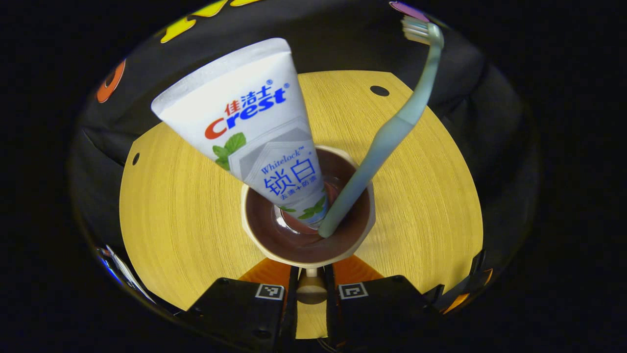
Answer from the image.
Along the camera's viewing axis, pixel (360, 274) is 0.07 metres out.
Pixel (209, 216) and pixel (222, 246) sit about 0.08 metres from each other.
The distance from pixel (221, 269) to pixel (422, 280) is 0.40 metres.
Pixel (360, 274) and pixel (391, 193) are 0.22 metres apart.
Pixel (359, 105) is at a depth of 0.34 metres.
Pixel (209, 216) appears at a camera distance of 0.26 metres.
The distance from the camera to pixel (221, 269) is 0.22 metres.
